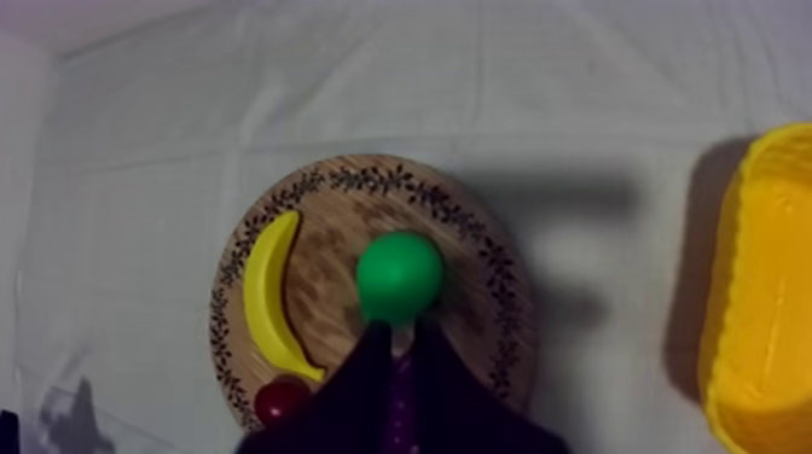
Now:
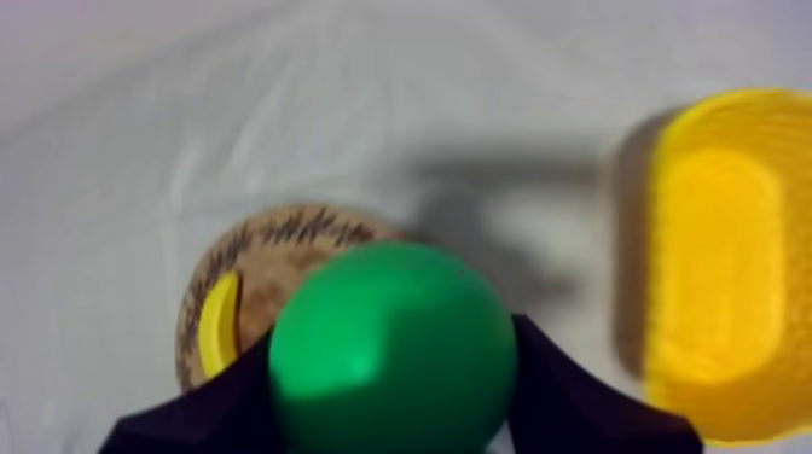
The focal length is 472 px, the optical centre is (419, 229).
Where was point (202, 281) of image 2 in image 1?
[258, 215]
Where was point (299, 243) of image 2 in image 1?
[371, 192]
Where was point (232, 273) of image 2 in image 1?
[293, 212]
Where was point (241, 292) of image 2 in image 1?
[298, 232]
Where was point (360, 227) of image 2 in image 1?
[437, 189]
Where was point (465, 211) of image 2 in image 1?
[543, 193]
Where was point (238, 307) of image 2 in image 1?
[292, 246]
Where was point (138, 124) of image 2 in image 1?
[221, 54]
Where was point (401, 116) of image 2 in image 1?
[495, 90]
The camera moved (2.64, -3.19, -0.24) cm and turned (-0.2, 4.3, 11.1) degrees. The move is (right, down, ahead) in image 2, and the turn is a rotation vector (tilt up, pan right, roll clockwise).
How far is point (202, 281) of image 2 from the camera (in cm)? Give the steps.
Match in image 1: (258, 215)
Lens distortion: too large to triangulate
Depth ≈ 42.0 cm
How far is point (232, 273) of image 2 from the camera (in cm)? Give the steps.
Match in image 1: (293, 212)
Lens distortion: too large to triangulate
Depth ≈ 39.6 cm
